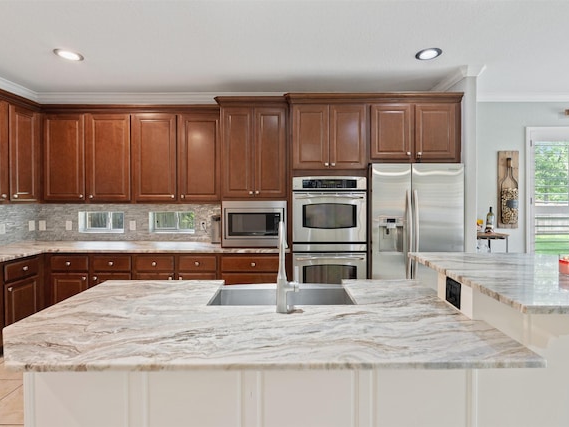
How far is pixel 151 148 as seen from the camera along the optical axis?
3802mm

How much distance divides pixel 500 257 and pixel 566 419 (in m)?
0.83

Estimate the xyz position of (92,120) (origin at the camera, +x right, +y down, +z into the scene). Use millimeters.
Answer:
(-2096, -1014, 3774)

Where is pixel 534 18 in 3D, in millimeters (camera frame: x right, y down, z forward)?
(1692, -1322, 2465)

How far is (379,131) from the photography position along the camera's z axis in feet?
11.7

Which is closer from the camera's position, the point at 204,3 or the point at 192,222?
the point at 204,3

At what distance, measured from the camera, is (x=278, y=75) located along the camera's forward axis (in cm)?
345

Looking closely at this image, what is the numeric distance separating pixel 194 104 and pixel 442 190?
2.73 m

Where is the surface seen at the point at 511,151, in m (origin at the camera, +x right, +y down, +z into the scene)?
(2.71, -0.74, 4.34)

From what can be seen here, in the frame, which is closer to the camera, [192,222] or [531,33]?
[531,33]

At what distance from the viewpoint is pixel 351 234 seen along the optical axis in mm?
3505

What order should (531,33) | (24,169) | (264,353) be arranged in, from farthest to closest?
(24,169) → (531,33) → (264,353)

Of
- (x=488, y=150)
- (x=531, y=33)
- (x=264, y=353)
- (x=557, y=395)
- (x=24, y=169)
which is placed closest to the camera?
(x=264, y=353)

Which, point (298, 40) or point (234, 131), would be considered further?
point (234, 131)

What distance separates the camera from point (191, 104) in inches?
153

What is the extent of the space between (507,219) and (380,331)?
3873 mm

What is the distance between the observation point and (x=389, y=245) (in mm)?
3484

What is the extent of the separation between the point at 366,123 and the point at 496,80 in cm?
147

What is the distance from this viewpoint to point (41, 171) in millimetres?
3783

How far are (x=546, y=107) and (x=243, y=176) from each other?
3.74 m

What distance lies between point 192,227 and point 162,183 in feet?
2.19

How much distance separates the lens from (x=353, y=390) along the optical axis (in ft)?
3.75

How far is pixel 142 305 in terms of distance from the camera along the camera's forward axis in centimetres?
150
